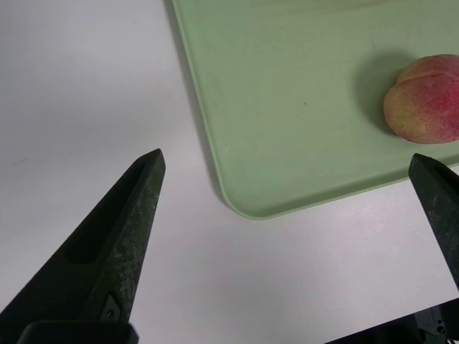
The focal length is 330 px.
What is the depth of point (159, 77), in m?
0.267
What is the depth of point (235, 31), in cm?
27.0
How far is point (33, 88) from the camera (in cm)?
25.4
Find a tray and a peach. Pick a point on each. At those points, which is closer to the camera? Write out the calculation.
Tray: pixel (300, 52), depth ≈ 28.1 cm
Peach: pixel (437, 101), depth ≈ 23.4 cm
Depths: 23.4 < 28.1
Closer: peach
